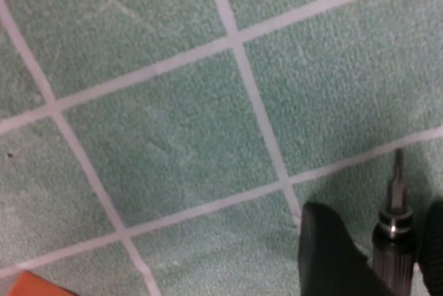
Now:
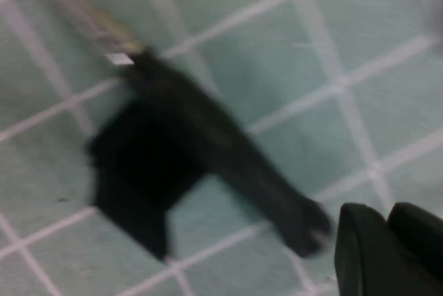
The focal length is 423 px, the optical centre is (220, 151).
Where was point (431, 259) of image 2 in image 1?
on the gripper
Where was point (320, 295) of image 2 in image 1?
out of view
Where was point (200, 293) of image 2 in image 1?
out of view
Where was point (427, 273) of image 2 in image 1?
on the gripper
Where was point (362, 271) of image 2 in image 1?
on the gripper
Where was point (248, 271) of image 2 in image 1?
out of view
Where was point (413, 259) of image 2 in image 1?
on the gripper
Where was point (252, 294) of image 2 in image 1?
out of view
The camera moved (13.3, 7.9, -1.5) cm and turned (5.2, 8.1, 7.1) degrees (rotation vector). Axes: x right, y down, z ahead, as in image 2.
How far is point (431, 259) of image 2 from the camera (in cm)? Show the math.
In image 1: it moves with the camera, so can't triangulate
Depth: about 9.4 cm
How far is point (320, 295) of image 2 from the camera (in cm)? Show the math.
In image 1: out of view, so can't triangulate
Depth: about 19.2 cm
